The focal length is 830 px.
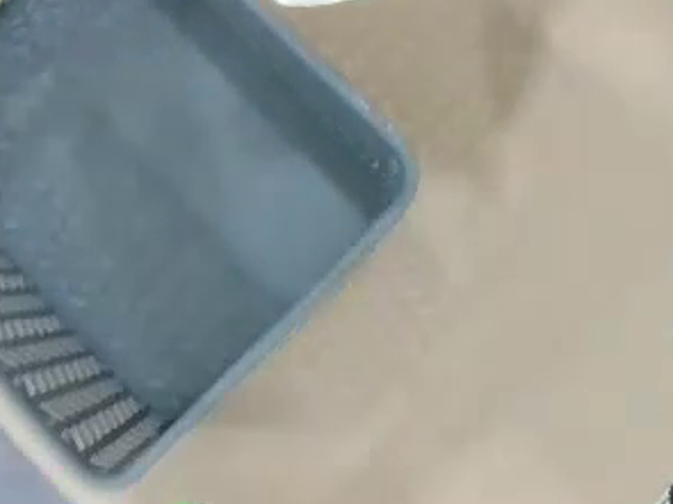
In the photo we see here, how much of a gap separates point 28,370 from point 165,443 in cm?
9.5

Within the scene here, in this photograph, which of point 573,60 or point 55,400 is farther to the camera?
point 573,60

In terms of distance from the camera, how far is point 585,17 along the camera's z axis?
488mm

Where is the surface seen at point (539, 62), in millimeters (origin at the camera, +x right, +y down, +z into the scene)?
(124, -117, 489)

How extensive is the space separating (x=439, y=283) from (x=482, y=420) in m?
0.09

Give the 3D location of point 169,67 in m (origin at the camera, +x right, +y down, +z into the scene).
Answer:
(-0.106, -0.115, 0.505)

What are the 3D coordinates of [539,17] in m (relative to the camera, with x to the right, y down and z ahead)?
(0.125, -0.147, 0.490)

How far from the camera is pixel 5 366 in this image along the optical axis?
39.4cm

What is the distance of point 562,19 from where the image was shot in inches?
19.25

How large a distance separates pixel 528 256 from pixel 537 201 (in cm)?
3.4

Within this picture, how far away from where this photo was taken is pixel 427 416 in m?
0.49

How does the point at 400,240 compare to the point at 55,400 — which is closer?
the point at 55,400

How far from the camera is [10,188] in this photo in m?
0.51

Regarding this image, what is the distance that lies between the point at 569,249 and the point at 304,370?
176 millimetres

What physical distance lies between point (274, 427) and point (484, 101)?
0.24m

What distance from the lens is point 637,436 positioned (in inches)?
18.78

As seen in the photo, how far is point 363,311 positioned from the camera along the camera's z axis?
494 millimetres

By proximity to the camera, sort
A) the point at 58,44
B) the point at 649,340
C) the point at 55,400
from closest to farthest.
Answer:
the point at 55,400
the point at 649,340
the point at 58,44

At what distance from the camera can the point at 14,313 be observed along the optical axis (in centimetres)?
45.1

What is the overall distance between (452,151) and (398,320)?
107mm

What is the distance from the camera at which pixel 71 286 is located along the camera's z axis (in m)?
0.51

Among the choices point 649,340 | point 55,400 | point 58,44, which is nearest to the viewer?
point 55,400

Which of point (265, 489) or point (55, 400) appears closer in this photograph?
point (55, 400)
